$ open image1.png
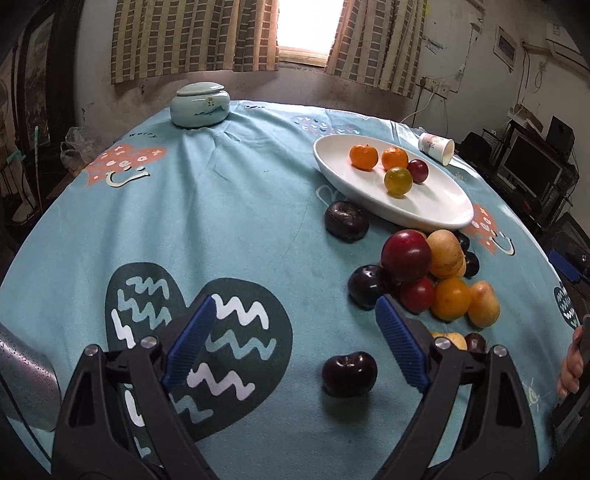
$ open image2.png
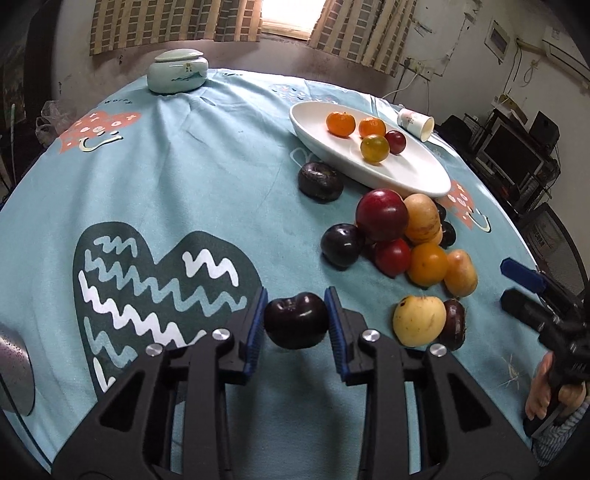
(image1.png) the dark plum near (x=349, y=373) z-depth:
4.2 inches
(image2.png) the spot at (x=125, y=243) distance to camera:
5.1 inches
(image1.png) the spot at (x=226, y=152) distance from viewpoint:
12.6 inches
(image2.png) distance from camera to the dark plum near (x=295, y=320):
3.9 inches
